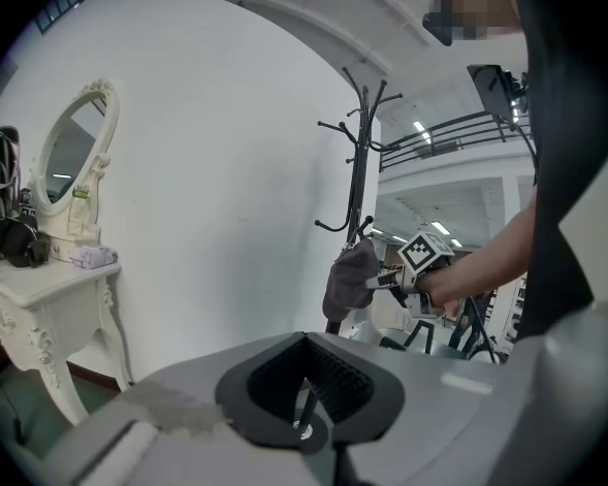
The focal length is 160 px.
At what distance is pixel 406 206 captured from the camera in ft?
11.43

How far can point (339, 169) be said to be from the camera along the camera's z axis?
85.4 centimetres

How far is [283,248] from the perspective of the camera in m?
0.72

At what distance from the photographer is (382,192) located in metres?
3.16

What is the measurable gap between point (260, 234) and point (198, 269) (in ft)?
0.98

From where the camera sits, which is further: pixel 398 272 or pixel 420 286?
pixel 398 272

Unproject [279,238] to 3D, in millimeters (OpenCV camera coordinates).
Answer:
(-114, -19, 707)

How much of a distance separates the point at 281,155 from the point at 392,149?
1.581ft

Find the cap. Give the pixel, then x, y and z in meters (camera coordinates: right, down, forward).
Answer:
[349,278], at (0.125, 0.096, 0.412)

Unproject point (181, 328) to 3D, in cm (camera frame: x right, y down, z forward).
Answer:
(-53.0, 36.7, 50.4)

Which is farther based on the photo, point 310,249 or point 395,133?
point 395,133

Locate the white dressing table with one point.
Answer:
(42, 284)

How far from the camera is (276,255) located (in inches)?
27.71

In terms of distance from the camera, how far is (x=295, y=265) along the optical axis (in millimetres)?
756

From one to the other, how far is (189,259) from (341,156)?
3.127 feet

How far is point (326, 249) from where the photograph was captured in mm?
842

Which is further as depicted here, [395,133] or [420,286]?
[395,133]

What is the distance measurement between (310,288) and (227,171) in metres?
0.69

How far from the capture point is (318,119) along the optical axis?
0.77 metres
